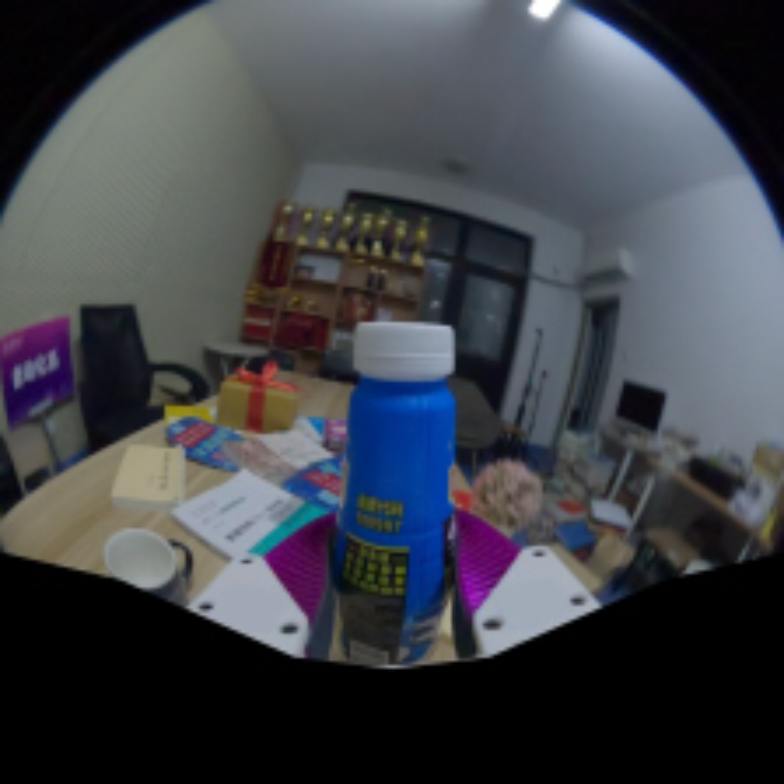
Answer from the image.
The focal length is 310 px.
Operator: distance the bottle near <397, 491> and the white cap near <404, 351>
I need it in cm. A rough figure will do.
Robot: around 4 centimetres
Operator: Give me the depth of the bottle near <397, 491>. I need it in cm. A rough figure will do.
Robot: around 9 centimetres
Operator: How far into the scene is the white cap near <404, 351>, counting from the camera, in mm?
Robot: around 85 millimetres
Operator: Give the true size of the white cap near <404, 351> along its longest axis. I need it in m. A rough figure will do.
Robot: around 0.03 metres
